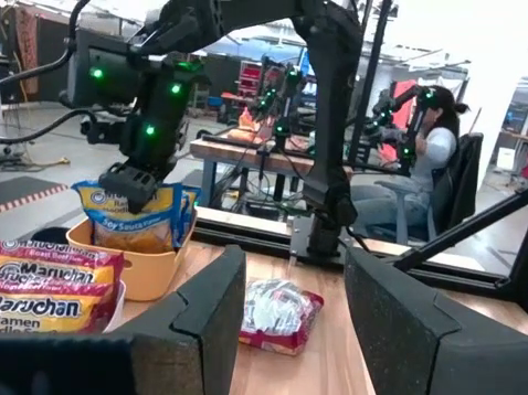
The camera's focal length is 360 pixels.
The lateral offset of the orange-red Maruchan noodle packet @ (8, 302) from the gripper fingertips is 9.2 inches left.
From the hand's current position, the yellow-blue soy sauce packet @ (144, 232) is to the left.
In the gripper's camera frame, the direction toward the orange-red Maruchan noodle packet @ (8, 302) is down.
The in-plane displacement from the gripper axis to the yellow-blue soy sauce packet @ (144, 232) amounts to 7.2 inches left and 6.1 inches down.
